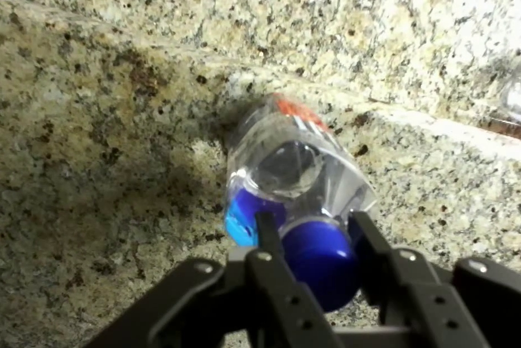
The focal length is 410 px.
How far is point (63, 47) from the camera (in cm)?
28.4
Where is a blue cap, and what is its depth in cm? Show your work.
Location: (321, 257)
Edges: (302, 223), (347, 302)
Size in the image = √((347 - 302)² + (302 - 223)²) = 91 px
True size ≈ 3.2 cm
Depth = focal length × true size / size in the image = 410 × 3.2 / 91 = 14.4 cm
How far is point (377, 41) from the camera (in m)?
0.391
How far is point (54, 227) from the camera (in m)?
0.341
